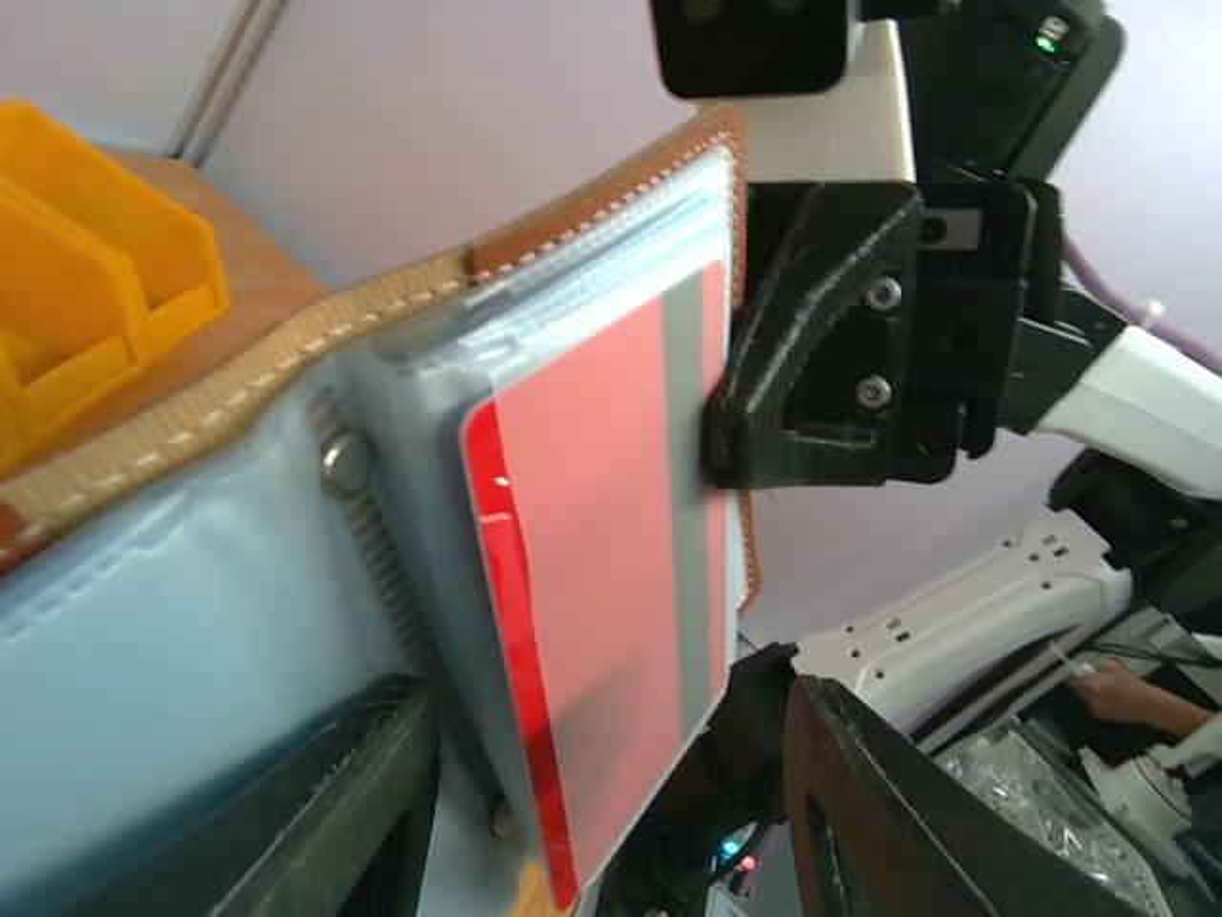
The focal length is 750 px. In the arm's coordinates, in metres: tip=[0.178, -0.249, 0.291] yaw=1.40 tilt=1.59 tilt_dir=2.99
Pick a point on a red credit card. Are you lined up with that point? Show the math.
Red credit card: pixel (600, 526)
Where the gripper would land, going straight down: (581, 745)
Error right in the image ≈ -0.015 m (as if seen from straight overhead; perspective puts the point's pixel right of the landing spot)
Error up in the image ≈ 0.006 m
Image right, in the arm's axes = (cos(yaw), sin(yaw)) = (cos(1.40), sin(1.40)) = (0.170, 0.985)
Image up, in the arm's axes = (-sin(yaw), cos(yaw)) = (-0.985, 0.170)
Move = error right × image right + error up × image up = -0.015 × (0.170, 0.985) + 0.006 × (-0.985, 0.170) = (-0.008, -0.014) m
Target = tip + move = (0.178, -0.249) + (-0.008, -0.014) = (0.170, -0.263) m
Length of the move = √((-0.008)² + (-0.014)²) = 0.016 m
Lined up (within 0.02 m)? 0.016 < 0.02, so yes
